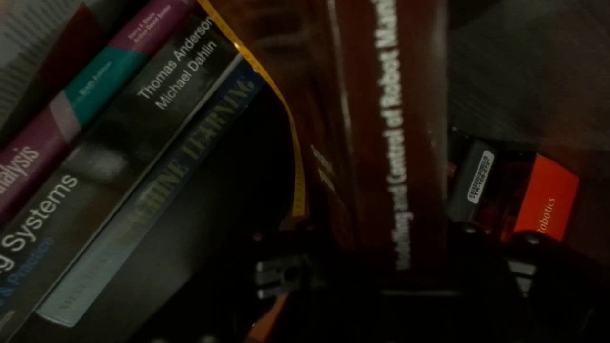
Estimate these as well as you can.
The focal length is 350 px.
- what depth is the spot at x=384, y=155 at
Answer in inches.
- 3.4 inches
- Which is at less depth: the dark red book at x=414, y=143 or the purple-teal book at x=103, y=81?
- The dark red book
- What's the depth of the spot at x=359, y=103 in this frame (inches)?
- 3.1 inches
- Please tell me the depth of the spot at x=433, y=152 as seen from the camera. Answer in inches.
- 3.3 inches
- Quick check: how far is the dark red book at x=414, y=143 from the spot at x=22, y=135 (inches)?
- 7.8 inches
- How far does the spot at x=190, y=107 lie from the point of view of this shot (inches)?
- 7.8 inches
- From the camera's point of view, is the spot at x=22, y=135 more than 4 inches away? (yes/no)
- Yes
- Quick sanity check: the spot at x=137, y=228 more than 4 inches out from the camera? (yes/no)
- Yes
